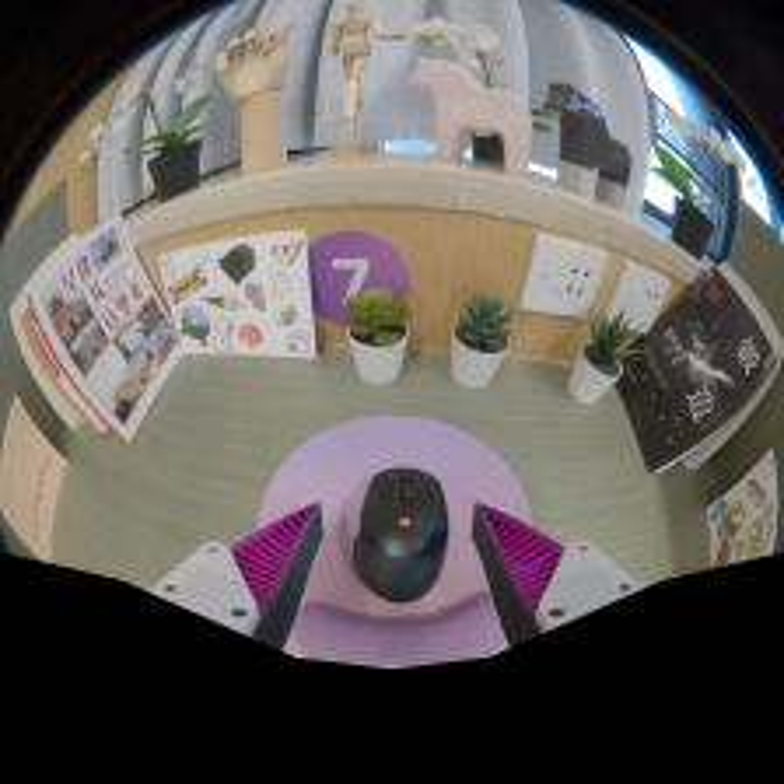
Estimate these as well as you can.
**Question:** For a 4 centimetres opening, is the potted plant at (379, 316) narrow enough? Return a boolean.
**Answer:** False

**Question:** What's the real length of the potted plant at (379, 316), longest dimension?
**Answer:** 9.9 centimetres.

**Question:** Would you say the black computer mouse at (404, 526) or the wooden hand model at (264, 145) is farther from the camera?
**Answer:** The wooden hand model.

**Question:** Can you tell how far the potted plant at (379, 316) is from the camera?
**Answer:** 28.1 centimetres.

